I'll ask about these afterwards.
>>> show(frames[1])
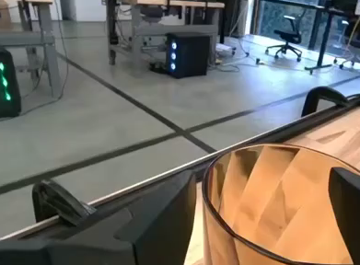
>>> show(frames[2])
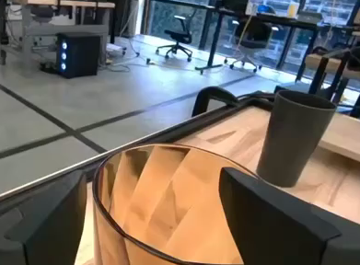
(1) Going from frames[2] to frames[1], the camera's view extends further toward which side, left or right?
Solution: left
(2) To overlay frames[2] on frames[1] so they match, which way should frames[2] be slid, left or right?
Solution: right
